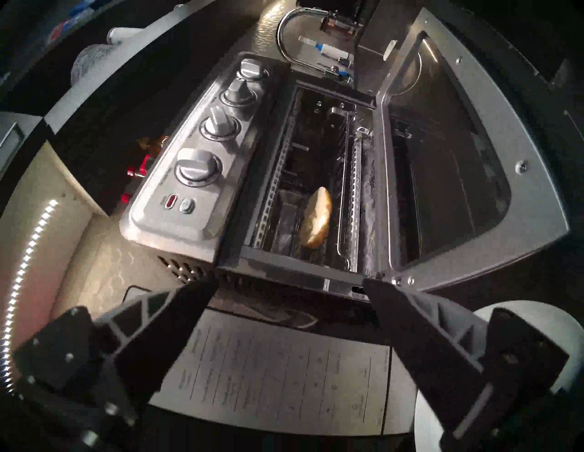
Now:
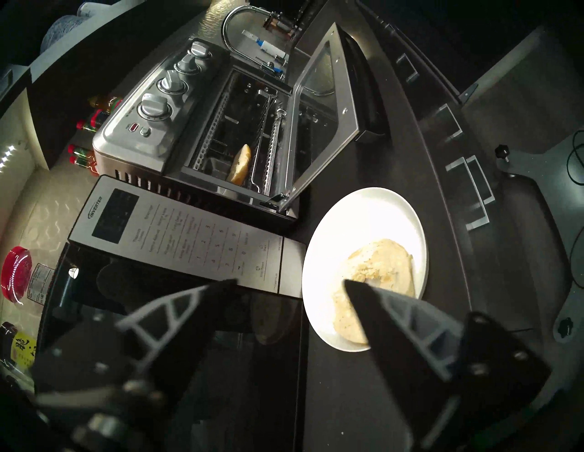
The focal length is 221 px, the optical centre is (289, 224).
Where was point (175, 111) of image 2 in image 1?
[227, 163]
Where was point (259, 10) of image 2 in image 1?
[313, 11]
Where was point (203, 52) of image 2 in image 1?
[256, 72]
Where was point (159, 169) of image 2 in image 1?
[210, 258]
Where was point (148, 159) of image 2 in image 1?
[194, 248]
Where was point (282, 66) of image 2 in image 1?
[347, 68]
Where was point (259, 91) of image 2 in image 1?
[333, 109]
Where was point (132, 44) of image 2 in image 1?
[182, 70]
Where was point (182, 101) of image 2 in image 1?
[237, 145]
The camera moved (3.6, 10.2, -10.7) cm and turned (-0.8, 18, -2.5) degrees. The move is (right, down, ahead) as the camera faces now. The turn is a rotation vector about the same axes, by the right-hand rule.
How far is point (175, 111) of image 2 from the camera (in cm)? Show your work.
In image 1: (227, 163)
Lens distortion: too large to triangulate
Depth by eye ≈ 31.9 cm
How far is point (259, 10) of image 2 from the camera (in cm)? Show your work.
In image 1: (313, 11)
Lens distortion: too large to triangulate
Depth by eye ≈ 89.2 cm
